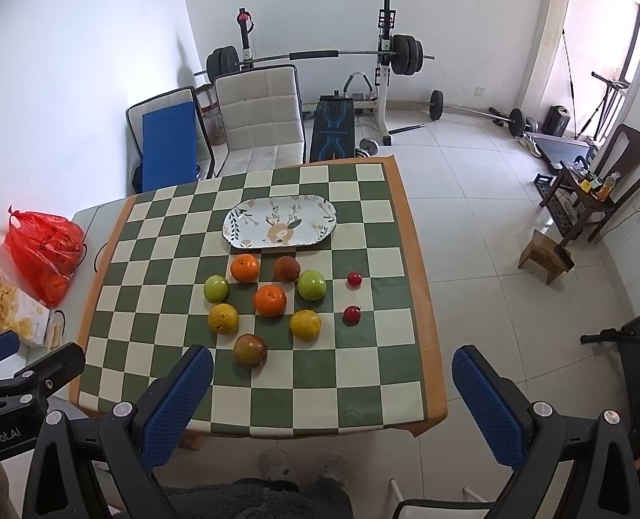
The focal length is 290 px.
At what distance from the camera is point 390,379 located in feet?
1.59

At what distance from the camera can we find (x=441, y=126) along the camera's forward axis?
7.243 feet

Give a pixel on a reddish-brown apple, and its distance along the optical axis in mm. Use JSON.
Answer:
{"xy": [249, 351], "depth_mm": 476}

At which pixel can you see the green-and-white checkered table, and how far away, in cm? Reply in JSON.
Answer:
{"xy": [372, 368], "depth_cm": 50.1}

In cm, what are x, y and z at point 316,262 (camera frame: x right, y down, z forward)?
(-0.8, 0.8, 63.4)

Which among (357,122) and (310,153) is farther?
(357,122)

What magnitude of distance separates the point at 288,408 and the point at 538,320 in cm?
144.0

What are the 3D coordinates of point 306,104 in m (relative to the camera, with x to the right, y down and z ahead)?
(-0.132, -1.369, 2.270)

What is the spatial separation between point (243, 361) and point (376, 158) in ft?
2.19

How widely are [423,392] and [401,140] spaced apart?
2.05m

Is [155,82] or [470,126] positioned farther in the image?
[470,126]

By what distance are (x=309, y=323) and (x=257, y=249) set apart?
23.9 centimetres

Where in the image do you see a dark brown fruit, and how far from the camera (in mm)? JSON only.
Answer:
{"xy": [287, 268], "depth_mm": 579}

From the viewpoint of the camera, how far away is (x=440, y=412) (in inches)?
17.30

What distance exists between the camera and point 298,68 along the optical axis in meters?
2.01

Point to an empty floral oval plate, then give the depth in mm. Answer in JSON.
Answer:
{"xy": [280, 227], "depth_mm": 688}

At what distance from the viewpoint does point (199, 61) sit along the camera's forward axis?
187.2 cm

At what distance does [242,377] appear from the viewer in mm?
505

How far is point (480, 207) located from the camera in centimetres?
165.5

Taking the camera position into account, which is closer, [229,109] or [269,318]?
[269,318]

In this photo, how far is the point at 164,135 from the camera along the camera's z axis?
1150mm
